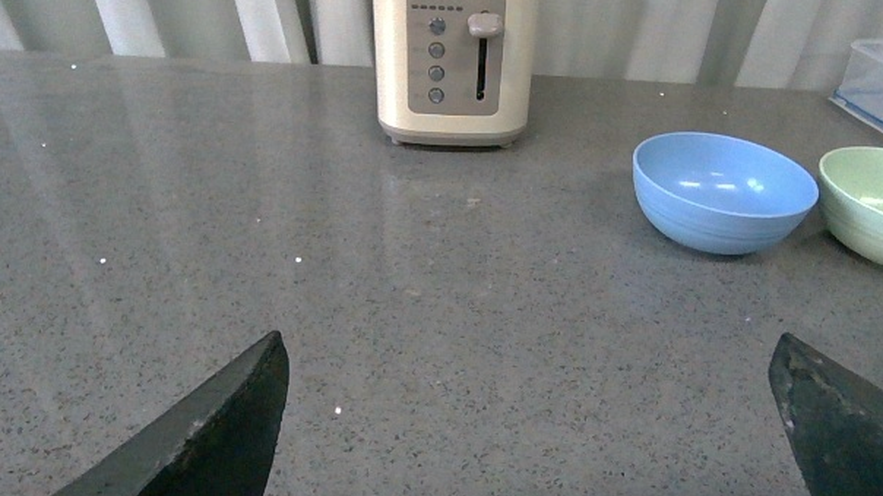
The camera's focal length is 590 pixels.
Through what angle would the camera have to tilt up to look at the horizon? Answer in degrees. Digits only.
34
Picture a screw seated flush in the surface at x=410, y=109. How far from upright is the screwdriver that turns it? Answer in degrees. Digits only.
89
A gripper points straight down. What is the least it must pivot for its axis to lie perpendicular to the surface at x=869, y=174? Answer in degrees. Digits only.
59
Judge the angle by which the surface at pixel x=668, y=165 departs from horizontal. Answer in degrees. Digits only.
70
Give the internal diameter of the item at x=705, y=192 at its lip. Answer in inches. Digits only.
5.0
